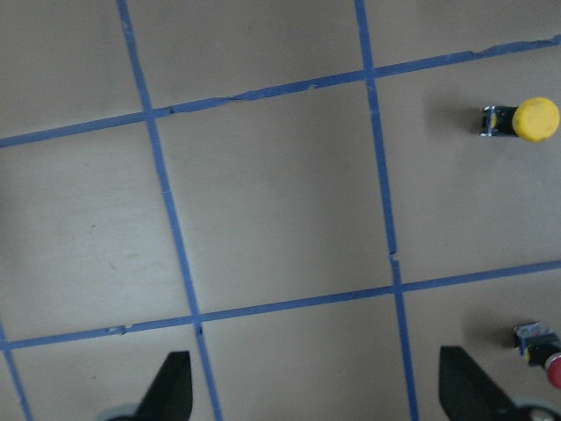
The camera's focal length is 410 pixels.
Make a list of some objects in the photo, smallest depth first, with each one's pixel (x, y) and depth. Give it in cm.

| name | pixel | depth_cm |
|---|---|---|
| yellow-topped black object | [536, 120] | 35.0 |
| red-topped black object | [536, 342] | 44.4 |

